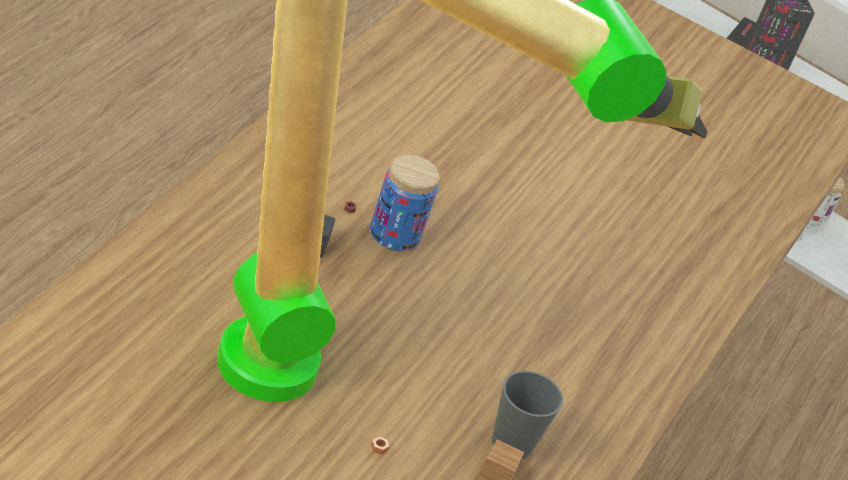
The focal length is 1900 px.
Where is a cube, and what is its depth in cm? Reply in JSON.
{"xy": [501, 462], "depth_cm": 237.6}
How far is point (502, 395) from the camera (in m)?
2.395
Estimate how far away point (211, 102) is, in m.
4.076
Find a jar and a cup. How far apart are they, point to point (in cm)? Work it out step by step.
Jar: pixel (404, 203), depth ≈ 262.5 cm
Cup: pixel (526, 410), depth ≈ 245.9 cm
Offset in the image plane ≈ 31.5 cm
Depth offset = 262.5 − 245.9 = 16.6 cm
Straight-line distance = √(offset in the image plane² + depth offset²) = √(31.5² + 16.6²) = 35.6 cm
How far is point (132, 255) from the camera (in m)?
2.544
